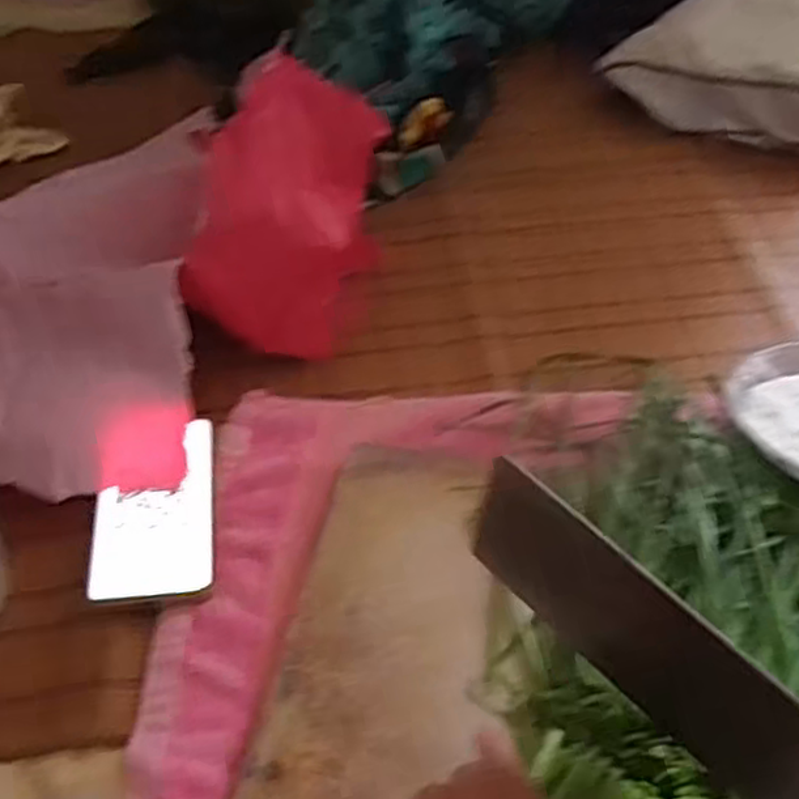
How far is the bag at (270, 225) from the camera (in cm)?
69.4
